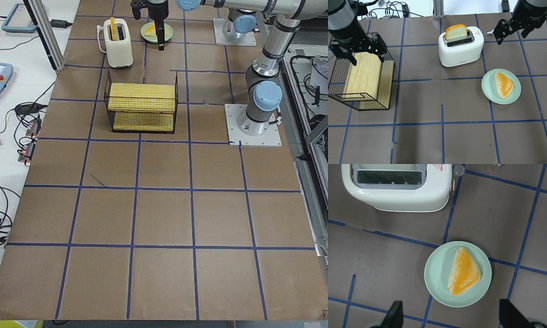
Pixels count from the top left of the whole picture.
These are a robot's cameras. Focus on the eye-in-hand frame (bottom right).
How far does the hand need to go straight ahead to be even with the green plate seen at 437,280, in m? 0.321 m
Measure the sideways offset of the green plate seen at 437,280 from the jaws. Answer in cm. left by 1.5 cm
